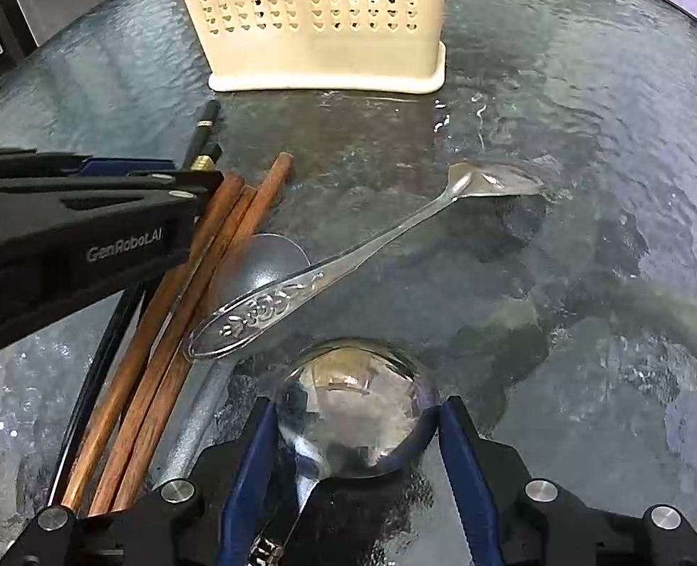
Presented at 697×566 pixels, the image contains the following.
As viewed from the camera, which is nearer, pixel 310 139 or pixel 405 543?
pixel 405 543

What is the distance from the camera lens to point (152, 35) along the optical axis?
298 mm

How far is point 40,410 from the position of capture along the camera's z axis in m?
0.138

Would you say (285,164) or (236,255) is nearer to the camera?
(236,255)

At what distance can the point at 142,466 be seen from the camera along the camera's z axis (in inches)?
4.56

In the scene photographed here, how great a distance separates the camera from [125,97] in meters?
0.246

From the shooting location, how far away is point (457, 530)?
11.1 centimetres

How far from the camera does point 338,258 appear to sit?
159 mm

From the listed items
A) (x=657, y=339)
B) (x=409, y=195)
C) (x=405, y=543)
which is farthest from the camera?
(x=409, y=195)

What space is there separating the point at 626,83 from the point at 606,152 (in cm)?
8.8

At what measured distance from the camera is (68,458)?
0.119 metres

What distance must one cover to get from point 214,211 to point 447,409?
108 mm

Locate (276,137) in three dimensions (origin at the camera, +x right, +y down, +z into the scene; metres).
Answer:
(-0.035, -0.070, 0.203)

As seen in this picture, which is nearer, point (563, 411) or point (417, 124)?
point (563, 411)

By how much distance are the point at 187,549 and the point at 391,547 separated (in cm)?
6.8

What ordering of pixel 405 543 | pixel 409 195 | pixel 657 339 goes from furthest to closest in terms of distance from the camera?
1. pixel 409 195
2. pixel 657 339
3. pixel 405 543

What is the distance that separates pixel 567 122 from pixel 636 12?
0.835ft

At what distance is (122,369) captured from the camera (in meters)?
0.129

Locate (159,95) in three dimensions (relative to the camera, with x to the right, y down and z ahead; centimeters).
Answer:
(-11.8, -11.8, 23.9)

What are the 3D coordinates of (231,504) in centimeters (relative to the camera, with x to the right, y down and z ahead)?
(-2.3, 4.2, 7.5)

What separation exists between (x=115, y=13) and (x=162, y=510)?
1.591ft

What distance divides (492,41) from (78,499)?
1.053ft

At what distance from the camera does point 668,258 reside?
15.2cm
